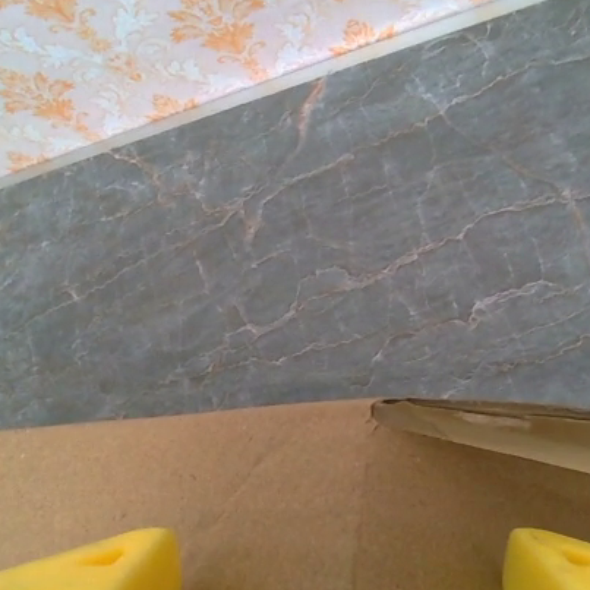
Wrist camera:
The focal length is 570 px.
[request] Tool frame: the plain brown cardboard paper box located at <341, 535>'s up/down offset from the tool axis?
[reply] Seen from the wrist camera, the plain brown cardboard paper box located at <341, 535> sits off the gripper axis vertically, at 0.2 centimeters up.
